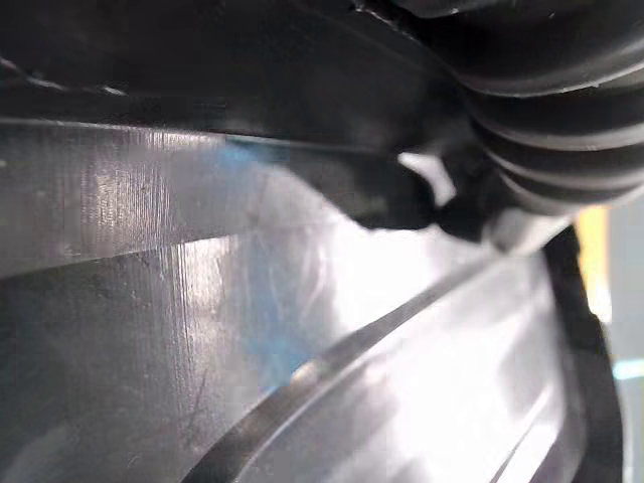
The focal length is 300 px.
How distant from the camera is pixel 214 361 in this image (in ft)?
0.28

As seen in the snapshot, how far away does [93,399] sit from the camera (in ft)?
0.24

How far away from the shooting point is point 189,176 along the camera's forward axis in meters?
0.09

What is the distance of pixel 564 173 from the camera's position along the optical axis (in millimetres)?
88

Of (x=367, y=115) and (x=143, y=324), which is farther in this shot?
(x=367, y=115)

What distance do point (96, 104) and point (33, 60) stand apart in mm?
16

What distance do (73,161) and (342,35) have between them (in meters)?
0.07

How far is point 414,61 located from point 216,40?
5.1cm

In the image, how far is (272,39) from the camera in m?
0.07

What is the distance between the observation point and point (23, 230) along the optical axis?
0.07 m

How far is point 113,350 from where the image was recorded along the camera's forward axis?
0.08 meters

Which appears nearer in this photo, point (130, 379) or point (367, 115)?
point (130, 379)

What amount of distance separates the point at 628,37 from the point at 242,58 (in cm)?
9.3

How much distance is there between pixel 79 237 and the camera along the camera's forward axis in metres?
0.08

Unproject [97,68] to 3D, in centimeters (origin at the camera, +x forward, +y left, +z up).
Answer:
(7.5, 5.8, 4.5)

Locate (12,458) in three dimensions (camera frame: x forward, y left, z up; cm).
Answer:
(6.4, 7.0, -4.5)

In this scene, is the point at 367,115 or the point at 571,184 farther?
the point at 367,115

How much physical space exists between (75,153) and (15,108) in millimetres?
14

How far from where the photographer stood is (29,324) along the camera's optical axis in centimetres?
7.3

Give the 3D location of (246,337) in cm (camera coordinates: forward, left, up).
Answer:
(8.9, 2.5, -2.5)

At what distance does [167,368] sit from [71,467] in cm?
2.8
